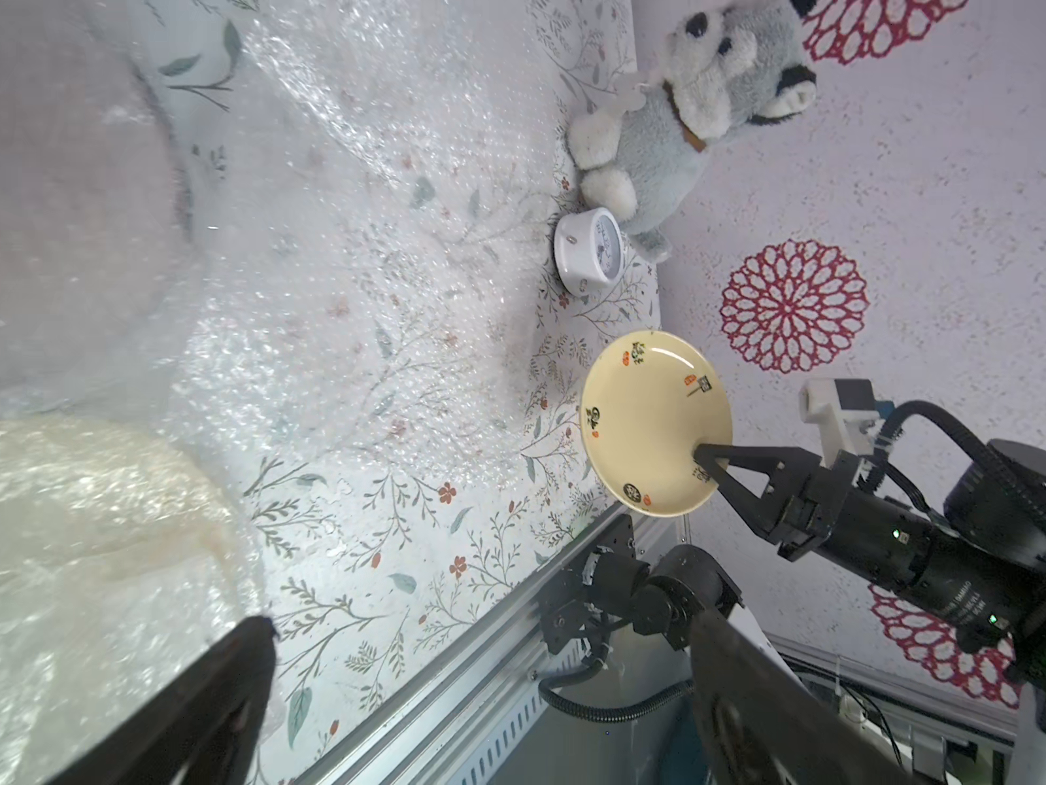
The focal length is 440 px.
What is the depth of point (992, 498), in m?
0.28
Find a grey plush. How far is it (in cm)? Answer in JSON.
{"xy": [740, 77], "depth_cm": 38.1}
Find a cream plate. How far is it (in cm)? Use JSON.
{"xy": [652, 396], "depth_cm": 41.1}
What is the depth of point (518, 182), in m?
0.43
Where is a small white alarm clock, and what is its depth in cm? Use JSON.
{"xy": [587, 233], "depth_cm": 45.4}
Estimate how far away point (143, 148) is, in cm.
22.4
